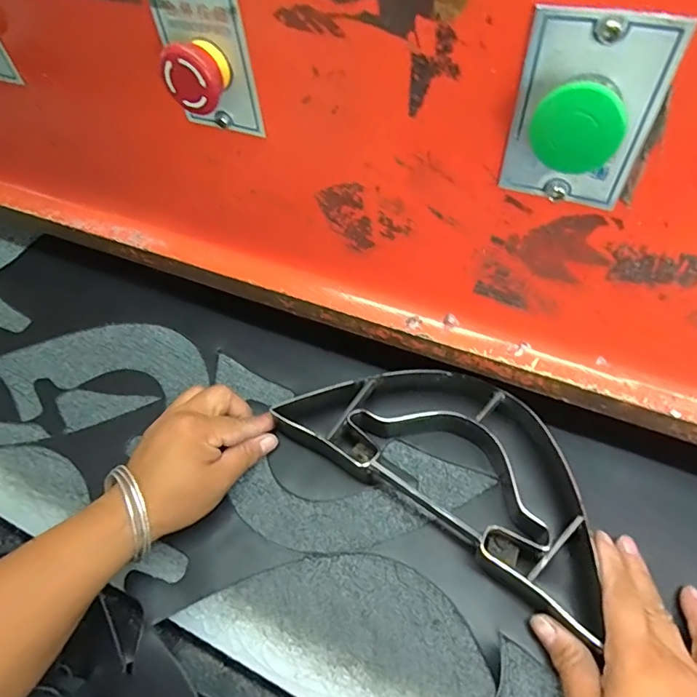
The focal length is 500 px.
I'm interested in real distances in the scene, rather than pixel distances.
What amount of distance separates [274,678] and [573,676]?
0.180 m

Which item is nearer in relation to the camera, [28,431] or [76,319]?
[28,431]

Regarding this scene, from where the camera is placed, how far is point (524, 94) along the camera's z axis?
23.7 centimetres

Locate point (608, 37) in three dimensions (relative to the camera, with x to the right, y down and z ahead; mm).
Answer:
(106, -127, 205)

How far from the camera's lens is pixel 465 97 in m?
0.252

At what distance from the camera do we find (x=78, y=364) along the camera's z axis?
468 mm

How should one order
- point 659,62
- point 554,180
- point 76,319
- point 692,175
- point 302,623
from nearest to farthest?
point 659,62, point 692,175, point 554,180, point 302,623, point 76,319

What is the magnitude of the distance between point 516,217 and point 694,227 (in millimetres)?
88

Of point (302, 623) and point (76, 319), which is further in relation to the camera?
point (76, 319)

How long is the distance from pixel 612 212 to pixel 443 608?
266mm

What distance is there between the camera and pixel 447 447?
402 millimetres

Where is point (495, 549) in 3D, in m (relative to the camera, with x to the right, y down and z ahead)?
(0.099, 0.136, 0.338)

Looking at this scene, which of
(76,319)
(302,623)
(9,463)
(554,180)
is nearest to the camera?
(554,180)

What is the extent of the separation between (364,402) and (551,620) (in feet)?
0.641

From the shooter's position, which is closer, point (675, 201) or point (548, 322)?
point (675, 201)

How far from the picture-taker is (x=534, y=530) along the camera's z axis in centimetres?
35.1

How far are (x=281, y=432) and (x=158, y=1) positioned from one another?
0.983 feet

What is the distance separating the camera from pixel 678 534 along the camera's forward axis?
0.360 m

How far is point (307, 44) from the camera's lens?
26.7cm

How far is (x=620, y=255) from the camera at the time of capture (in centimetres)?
28.3

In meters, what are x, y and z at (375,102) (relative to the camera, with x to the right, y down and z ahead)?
(0.014, -0.134, 0.274)

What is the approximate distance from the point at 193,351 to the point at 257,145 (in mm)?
204

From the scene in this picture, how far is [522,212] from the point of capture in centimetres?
29.0
